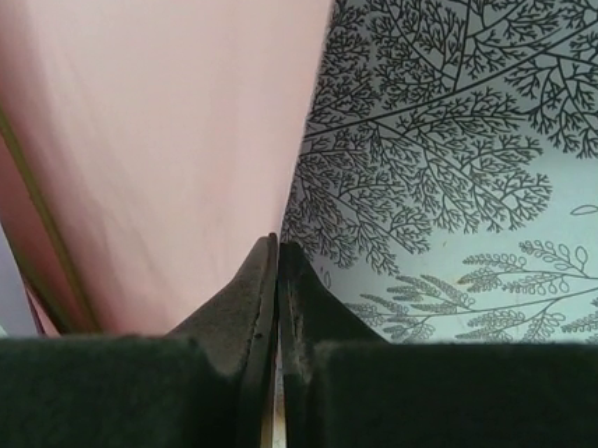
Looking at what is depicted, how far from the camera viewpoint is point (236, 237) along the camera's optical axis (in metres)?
0.21

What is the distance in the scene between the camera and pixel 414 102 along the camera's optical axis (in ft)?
0.49

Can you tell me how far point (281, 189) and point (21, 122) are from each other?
0.515 feet

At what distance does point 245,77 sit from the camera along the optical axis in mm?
167

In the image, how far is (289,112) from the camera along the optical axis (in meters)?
0.17

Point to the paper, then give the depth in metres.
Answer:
(143, 57), 0.190 metres

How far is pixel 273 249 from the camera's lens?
0.14 meters

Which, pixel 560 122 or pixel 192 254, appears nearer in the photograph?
pixel 560 122

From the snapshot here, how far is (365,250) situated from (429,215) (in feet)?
0.10

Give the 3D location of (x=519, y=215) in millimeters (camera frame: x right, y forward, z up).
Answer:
(58, 147, 2)

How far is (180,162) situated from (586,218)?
0.447ft

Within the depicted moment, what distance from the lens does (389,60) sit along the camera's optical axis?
0.15 meters

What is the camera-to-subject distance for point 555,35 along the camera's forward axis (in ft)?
0.40

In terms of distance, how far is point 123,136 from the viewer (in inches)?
8.64

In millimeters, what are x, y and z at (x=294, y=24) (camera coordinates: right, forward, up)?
(-1, 149, 55)

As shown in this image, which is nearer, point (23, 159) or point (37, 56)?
point (37, 56)

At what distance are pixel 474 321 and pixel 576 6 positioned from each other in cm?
9.6

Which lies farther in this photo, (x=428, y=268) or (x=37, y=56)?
(x=37, y=56)
